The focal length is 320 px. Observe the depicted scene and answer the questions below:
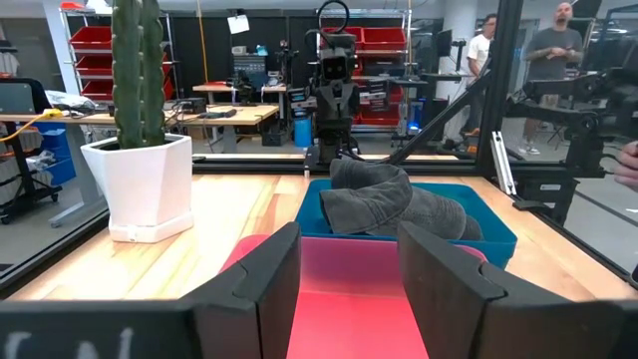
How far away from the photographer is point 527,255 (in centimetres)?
43.5

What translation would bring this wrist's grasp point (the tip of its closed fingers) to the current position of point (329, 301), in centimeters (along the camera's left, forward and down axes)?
(0.2, 23.6, 10.8)

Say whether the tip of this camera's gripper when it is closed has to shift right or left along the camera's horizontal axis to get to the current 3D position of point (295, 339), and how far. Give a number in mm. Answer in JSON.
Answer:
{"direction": "left", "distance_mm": 34}

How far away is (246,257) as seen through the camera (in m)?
0.079

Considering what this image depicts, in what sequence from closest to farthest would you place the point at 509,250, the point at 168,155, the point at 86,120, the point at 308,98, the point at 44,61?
the point at 509,250 → the point at 168,155 → the point at 308,98 → the point at 86,120 → the point at 44,61

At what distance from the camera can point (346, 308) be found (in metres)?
0.335

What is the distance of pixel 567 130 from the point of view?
0.768 metres

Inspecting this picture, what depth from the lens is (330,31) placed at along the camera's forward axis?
1.868 feet

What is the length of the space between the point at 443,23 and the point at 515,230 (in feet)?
12.940

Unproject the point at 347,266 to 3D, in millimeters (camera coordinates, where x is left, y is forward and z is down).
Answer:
(-28, 355, 92)

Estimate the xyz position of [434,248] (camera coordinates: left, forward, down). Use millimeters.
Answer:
(-29, 83, 17)

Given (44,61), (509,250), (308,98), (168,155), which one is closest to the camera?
(509,250)

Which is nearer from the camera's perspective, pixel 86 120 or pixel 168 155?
pixel 168 155

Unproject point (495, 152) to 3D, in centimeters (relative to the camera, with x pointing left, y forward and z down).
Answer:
(-38.7, 71.3, -6.9)

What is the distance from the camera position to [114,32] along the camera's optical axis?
401 mm

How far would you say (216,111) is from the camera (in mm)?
2254

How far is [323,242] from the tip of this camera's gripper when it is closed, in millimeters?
241

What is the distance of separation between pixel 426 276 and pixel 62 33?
14.976 ft

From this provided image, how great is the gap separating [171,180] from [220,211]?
12.5 centimetres

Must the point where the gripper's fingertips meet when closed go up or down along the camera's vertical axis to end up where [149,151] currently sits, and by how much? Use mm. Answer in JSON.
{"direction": "up", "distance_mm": 62}

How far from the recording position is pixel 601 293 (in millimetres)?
362

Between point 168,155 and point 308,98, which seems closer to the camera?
point 168,155

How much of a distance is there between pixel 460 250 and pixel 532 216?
57.9 centimetres

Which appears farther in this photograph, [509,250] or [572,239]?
[572,239]

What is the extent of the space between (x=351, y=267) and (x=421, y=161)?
1.835 feet

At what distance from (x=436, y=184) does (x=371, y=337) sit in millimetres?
293

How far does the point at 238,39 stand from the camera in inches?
154.06
